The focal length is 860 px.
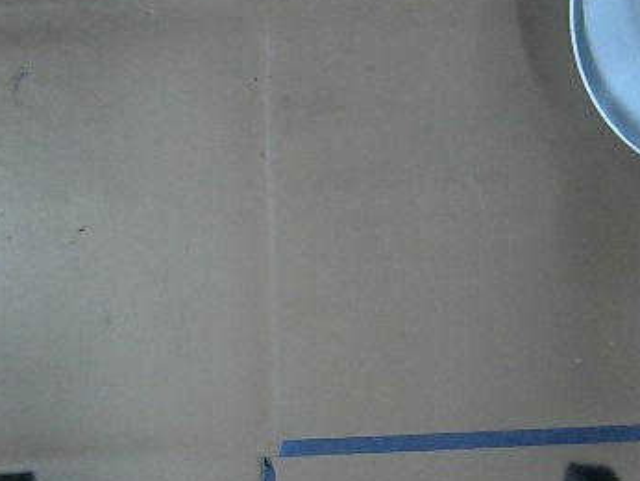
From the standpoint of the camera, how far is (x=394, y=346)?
46.0 centimetres

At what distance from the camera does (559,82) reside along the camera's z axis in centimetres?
42.8

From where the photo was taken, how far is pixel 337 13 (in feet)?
1.33

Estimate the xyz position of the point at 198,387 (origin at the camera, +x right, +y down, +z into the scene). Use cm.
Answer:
(-6.4, 7.7, 45.5)

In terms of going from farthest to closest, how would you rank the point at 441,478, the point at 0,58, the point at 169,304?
the point at 441,478 → the point at 169,304 → the point at 0,58

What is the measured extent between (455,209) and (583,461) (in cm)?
16.3

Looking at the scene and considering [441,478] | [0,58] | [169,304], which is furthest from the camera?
[441,478]

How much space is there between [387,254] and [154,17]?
0.544ft

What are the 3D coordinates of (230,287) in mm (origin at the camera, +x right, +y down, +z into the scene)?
(-46, 24, 440)

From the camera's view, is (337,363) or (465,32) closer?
(465,32)

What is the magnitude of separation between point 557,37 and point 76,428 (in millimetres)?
315

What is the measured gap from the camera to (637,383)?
48.2 centimetres

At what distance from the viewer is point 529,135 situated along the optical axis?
1.425 ft

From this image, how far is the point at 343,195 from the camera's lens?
43.2 centimetres

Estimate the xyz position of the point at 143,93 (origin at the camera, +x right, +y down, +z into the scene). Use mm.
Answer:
(-85, -71, 406)

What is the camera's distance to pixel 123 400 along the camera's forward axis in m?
0.45

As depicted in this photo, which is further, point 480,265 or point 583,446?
point 583,446

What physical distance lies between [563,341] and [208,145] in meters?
0.21

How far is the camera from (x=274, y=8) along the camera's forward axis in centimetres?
40.1

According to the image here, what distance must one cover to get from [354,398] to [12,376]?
181 mm

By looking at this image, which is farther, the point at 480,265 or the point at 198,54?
the point at 480,265

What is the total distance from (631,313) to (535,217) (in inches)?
2.98

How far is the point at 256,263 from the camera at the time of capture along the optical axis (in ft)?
1.44
